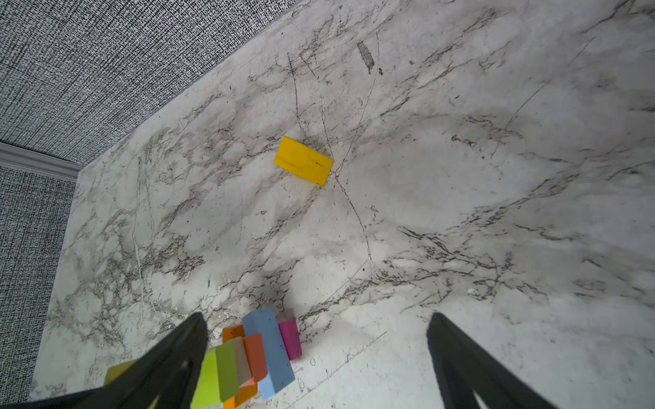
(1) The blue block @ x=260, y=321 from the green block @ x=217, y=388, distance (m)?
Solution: Estimated: 0.060 metres.
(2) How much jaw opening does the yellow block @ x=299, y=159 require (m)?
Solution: Approximately 0.030 metres.
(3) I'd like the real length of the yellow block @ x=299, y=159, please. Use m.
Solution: My estimate is 0.057 metres.
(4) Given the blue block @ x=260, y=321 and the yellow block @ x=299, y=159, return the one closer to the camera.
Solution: It looks like the blue block is nearer.
